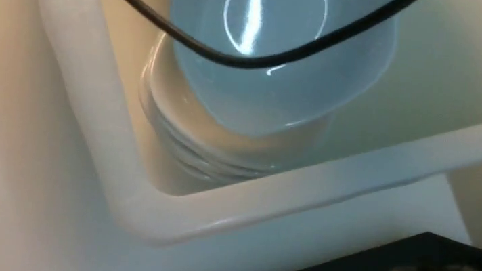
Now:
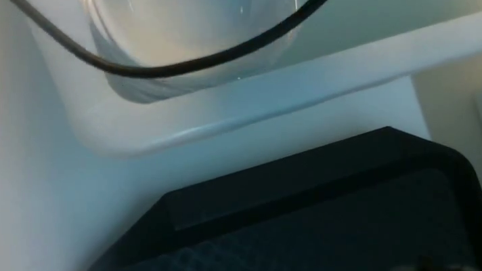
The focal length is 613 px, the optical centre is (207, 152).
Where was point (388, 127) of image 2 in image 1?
[427, 232]
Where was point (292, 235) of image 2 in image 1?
out of view
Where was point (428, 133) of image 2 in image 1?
[470, 240]
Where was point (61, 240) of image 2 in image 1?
out of view
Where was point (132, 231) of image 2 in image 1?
out of view
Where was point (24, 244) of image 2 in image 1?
out of view
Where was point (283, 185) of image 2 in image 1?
out of view
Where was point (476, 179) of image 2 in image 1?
out of view
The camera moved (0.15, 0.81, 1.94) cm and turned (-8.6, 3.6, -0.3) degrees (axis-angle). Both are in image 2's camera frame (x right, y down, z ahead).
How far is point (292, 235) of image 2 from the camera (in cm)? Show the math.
Same point in image 1: out of view, so can't triangulate
Depth ~ 42.4 cm
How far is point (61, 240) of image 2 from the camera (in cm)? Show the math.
Same point in image 1: out of view, so can't triangulate
Depth ~ 39.0 cm
